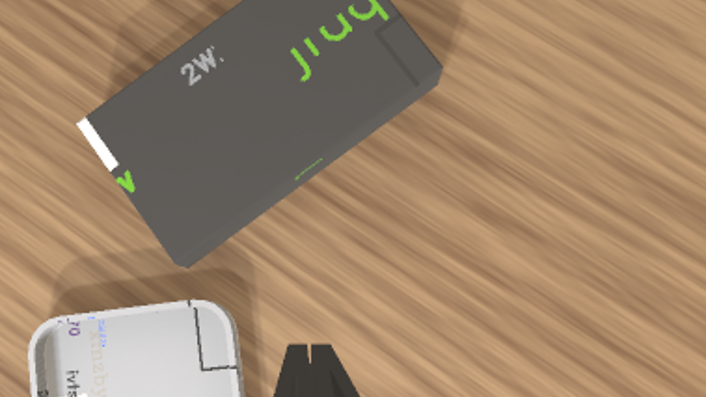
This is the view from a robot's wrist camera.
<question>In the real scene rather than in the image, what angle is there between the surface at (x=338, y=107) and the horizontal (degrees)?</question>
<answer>0°</answer>
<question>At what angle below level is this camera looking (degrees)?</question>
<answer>82°</answer>
